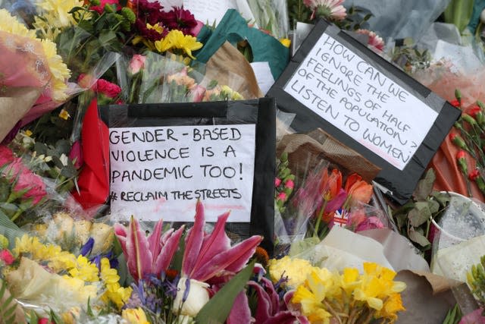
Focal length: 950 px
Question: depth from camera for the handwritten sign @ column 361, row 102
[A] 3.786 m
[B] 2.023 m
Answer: B

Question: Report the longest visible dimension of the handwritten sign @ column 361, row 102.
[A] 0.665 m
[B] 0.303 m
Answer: B

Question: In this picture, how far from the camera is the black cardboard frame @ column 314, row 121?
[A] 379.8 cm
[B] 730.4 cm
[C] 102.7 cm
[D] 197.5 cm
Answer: D

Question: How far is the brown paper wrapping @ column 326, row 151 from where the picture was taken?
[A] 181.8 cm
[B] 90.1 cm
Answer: A

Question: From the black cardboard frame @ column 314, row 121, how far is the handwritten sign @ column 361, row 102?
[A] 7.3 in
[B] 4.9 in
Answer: B

